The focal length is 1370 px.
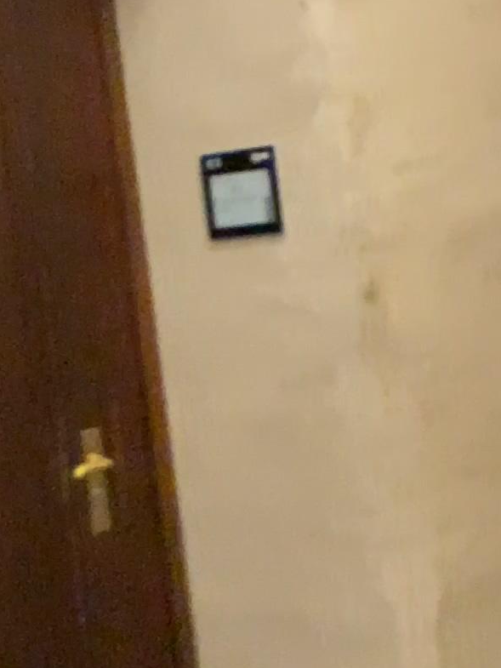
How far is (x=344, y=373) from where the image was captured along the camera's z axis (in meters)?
3.14

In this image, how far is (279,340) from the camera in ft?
10.5

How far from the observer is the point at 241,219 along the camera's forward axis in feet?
10.5

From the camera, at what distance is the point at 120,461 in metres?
3.35

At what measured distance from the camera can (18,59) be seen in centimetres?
313

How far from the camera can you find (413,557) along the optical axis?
3177 mm

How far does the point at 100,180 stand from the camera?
10.9 feet

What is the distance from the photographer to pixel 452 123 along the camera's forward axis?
11.0ft

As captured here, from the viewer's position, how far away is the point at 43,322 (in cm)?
318
